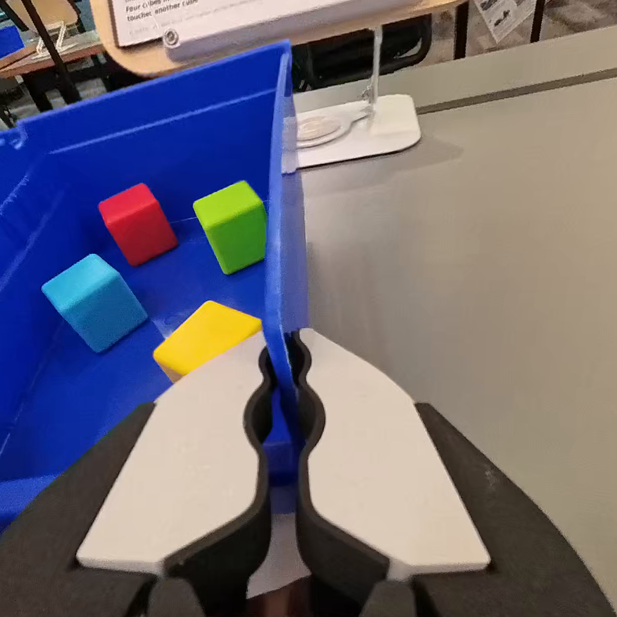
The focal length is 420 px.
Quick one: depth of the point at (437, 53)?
330.8 centimetres
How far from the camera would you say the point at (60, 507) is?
6.4 centimetres
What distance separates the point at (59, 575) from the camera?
5.4 centimetres
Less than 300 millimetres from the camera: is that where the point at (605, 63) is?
Nope
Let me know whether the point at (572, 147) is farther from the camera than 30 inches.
Nope
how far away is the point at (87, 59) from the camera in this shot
246.6 centimetres
